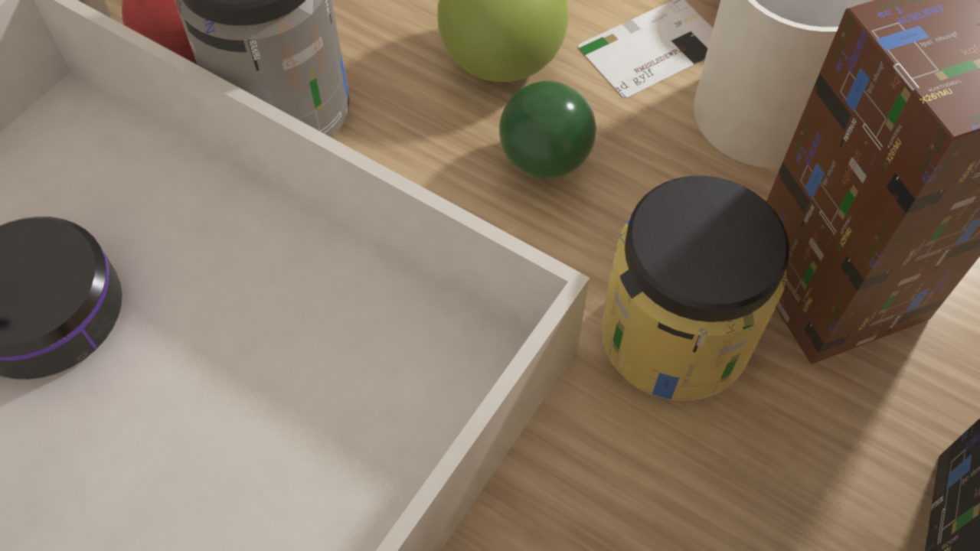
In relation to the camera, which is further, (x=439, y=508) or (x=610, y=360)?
(x=610, y=360)

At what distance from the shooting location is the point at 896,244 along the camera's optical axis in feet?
1.417

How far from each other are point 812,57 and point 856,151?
109 mm

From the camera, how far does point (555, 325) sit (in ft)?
1.496

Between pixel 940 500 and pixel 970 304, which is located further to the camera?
pixel 970 304

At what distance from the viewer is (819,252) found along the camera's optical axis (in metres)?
0.483

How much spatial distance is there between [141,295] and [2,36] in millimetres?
177

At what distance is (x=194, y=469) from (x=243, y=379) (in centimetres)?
5.3

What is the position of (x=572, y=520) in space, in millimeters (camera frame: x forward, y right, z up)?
(485, 40, -120)

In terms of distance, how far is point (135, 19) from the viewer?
1.947 feet

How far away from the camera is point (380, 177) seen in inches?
19.70

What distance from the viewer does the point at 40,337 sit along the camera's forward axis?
0.494m

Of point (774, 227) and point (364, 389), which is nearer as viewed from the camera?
point (774, 227)

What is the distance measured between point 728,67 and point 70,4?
375 millimetres

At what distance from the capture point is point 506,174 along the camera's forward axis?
595 mm

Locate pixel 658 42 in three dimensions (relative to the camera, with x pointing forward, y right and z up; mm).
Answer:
(651, 111, 154)

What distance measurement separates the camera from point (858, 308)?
1.582ft

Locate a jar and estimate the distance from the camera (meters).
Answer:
[693, 286], 0.440 meters

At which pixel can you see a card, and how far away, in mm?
(650,47), 648 mm
